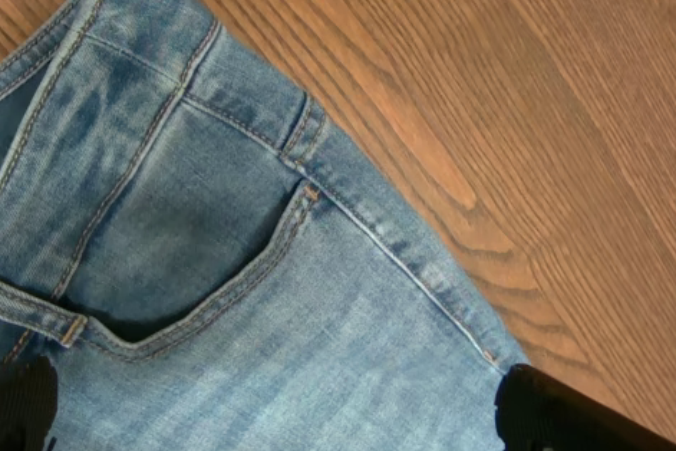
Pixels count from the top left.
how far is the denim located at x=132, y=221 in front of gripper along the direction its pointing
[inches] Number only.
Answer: 4.3
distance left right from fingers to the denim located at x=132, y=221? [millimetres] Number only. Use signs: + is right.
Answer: -63
